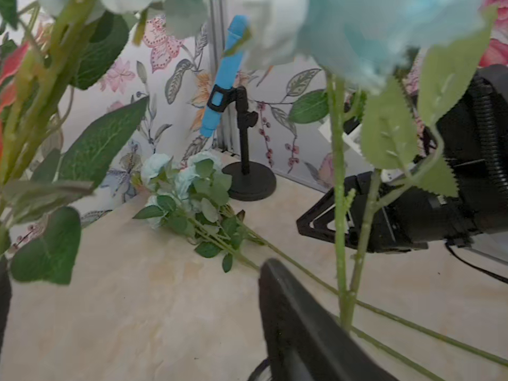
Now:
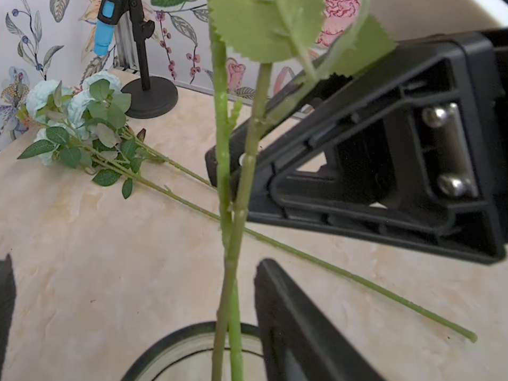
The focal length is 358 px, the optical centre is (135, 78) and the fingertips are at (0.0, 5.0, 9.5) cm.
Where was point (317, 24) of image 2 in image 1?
[413, 151]
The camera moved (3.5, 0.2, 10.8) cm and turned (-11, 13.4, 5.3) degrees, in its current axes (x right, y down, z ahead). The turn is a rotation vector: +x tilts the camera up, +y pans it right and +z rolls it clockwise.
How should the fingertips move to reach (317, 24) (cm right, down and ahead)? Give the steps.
In image 1: (413, 151)
Lens distortion: small, but non-square pixels can throw off triangulation
Depth ≈ 8.9 cm
Right of the camera = (x - centre x) * depth / focal length = (317 - 135) * 8.9 / 358 = 4.5 cm
Down from the camera = (y - centre y) * depth / focal length = (24 - 78) * 8.9 / 358 = -1.3 cm
Offset = (right, down, depth) - fingertips = (4.5, -1.3, 8.9) - (0.0, 5.0, 9.5) = (4.5, -6.3, -0.6) cm
If I closed now, would that point be between the fingertips? no
